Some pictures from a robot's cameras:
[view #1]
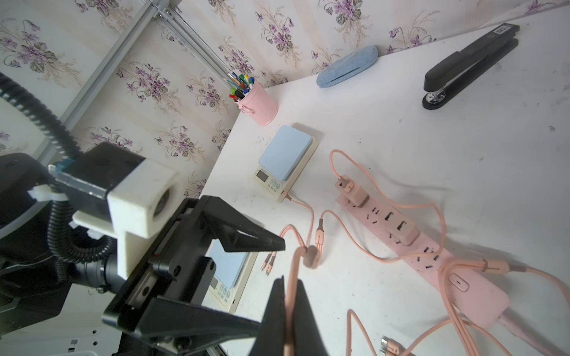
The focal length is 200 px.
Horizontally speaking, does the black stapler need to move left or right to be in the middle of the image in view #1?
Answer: Left
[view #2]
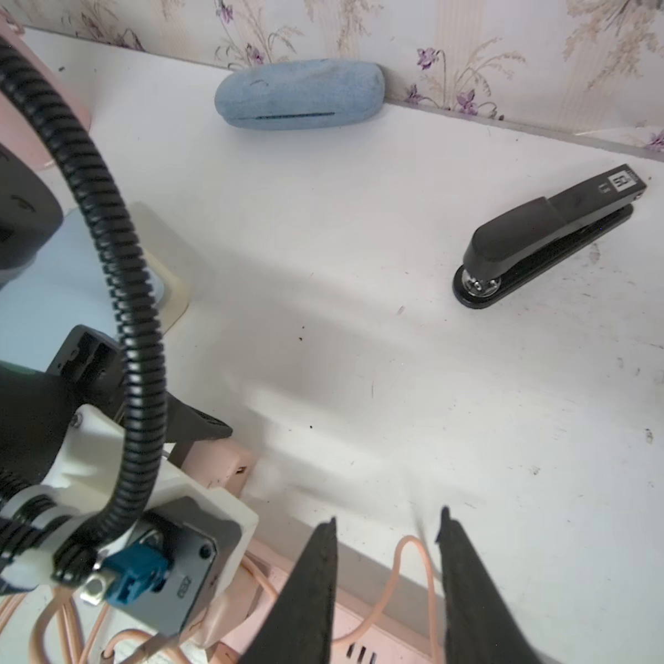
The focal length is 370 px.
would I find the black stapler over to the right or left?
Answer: Right
